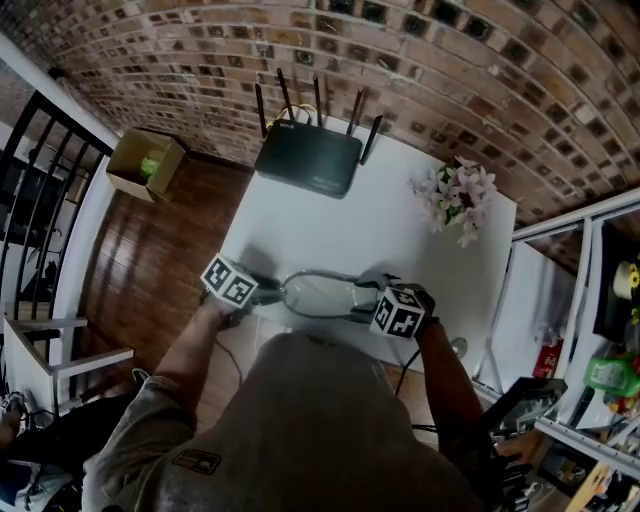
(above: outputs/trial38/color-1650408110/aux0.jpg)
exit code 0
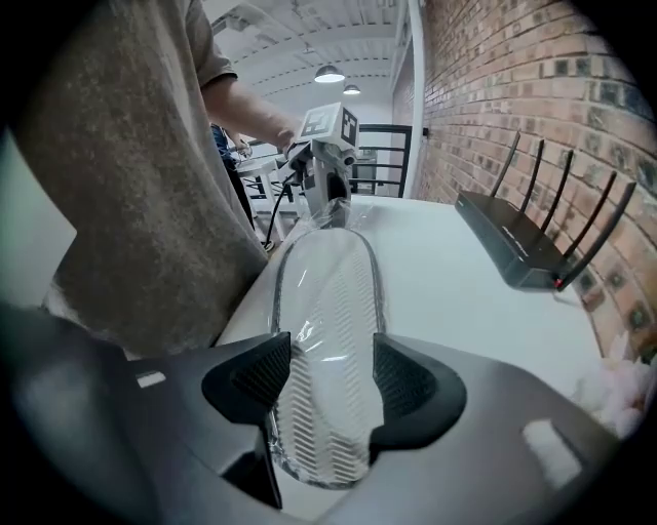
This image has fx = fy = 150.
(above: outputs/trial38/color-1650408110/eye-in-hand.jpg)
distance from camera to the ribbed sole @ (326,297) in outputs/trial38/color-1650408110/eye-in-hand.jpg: 0.175m.
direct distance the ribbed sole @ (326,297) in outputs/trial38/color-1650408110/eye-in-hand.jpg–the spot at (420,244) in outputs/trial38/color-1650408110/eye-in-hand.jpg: 0.171m.
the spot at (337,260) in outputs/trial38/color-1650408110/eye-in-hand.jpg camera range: 0.218m.
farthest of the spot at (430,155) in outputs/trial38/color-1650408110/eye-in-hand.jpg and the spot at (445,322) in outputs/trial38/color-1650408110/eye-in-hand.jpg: The spot at (430,155) in outputs/trial38/color-1650408110/eye-in-hand.jpg.
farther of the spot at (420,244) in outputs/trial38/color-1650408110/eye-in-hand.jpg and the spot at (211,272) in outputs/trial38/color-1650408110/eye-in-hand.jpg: The spot at (420,244) in outputs/trial38/color-1650408110/eye-in-hand.jpg.
